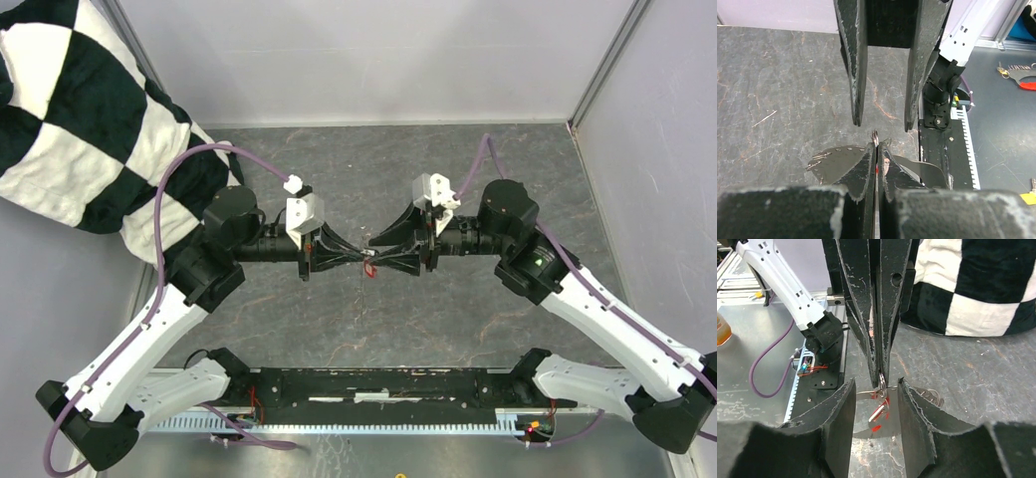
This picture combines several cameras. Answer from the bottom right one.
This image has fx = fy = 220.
the spot at [753, 328] camera depth (cm) = 68.7
sensor-to-spot at [727, 388] distance (cm) = 55.6
the spot at [826, 366] depth (cm) = 57.2
distant one of the spot at [963, 303], the spot at [760, 335] = spot at [760, 335]
distant one of the spot at [799, 368], the spot at [864, 457] = spot at [799, 368]
